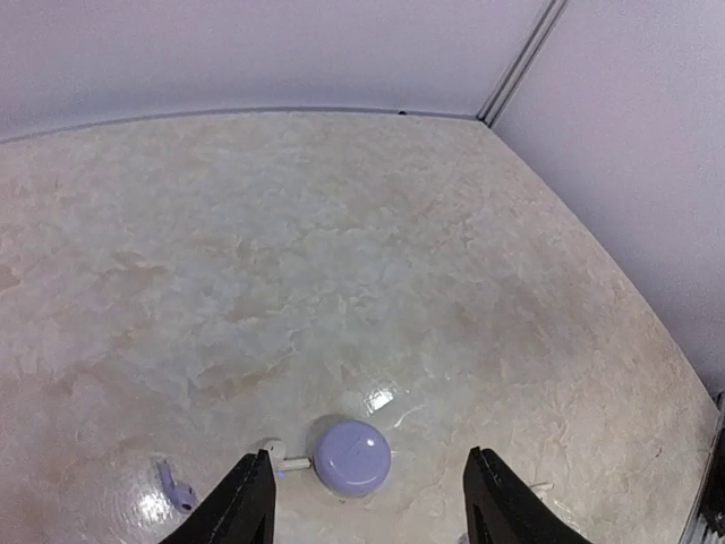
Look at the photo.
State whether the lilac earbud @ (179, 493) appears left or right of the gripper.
Left
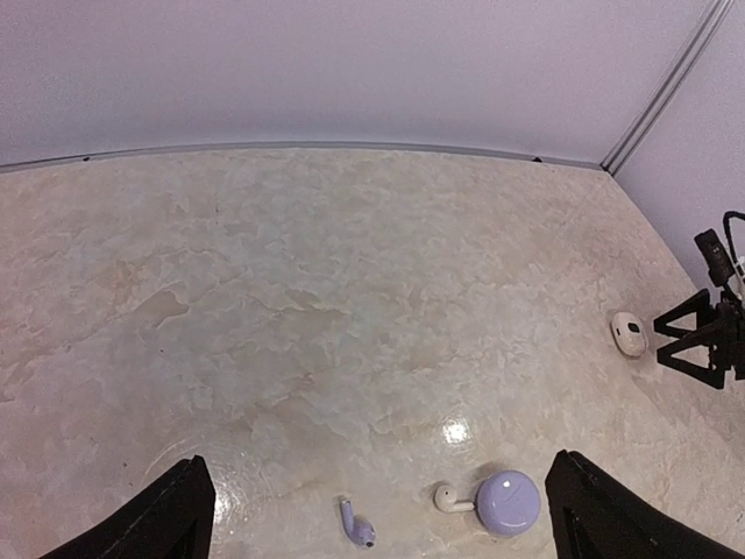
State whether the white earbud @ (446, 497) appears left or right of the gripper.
Right
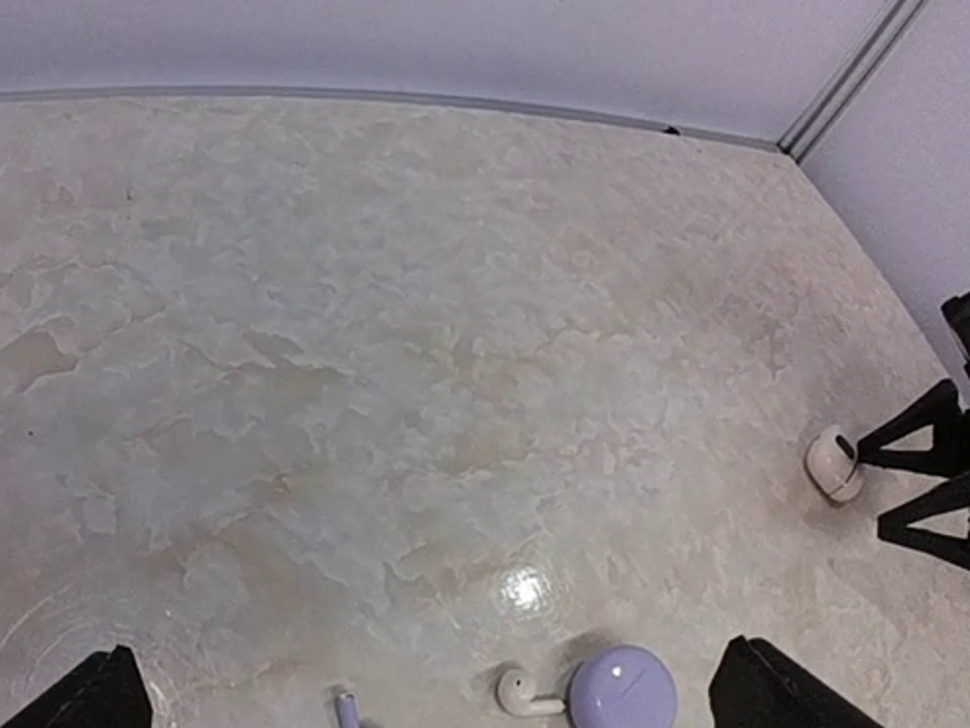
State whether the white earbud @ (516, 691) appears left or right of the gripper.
Right
